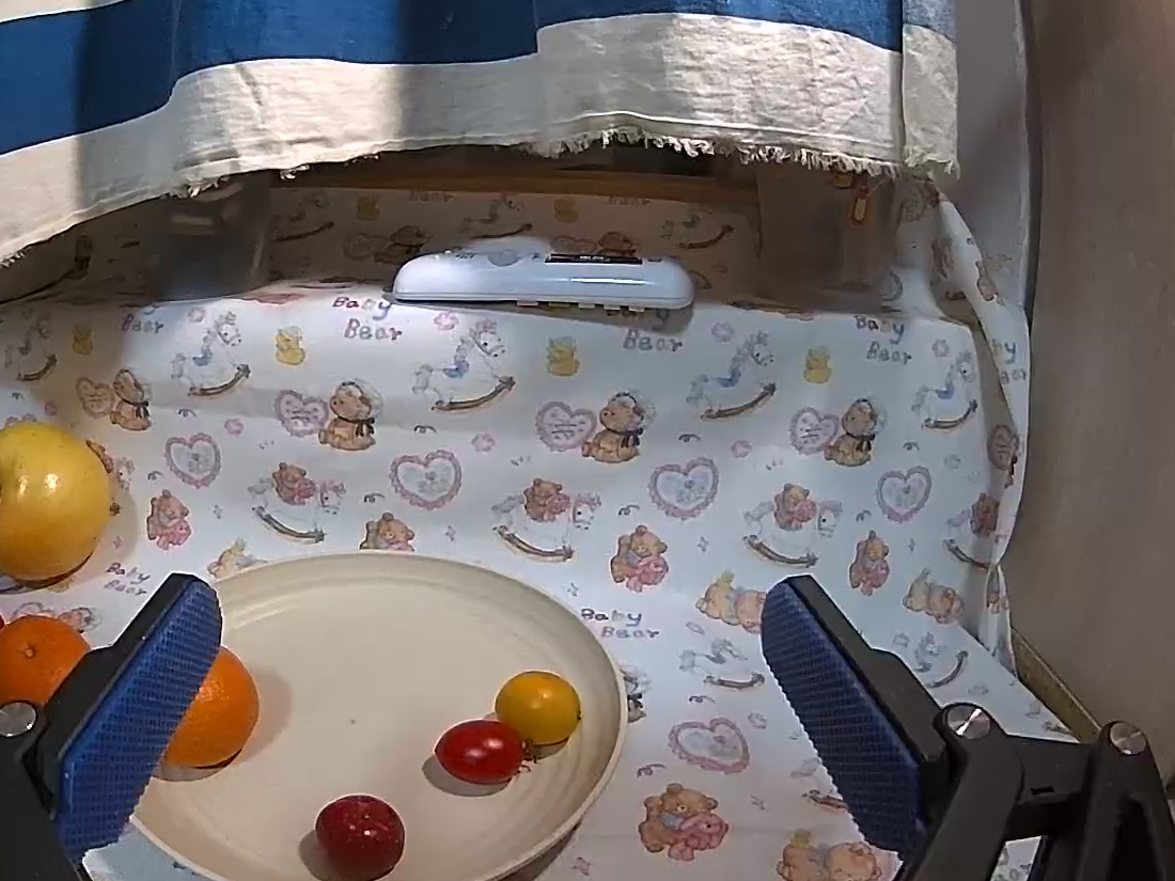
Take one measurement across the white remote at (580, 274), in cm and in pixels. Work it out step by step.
True span: about 13.8 cm
Edges: (401, 266), (692, 279)
Span in pixels = sqrt((692 - 401)^2 + (279 - 266)^2) = 291 px
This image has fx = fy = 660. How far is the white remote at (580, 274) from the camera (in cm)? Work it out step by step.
Distance = focal length * true span / span in pixels = 660 * 13.8 / 291 = 31.3 cm
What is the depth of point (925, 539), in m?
0.310
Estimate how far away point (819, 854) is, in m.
0.163
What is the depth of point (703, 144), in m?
0.226
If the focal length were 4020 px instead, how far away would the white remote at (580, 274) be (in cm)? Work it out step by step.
Distance = focal length * true span / span in pixels = 4020 * 13.8 / 291 = 190.6 cm
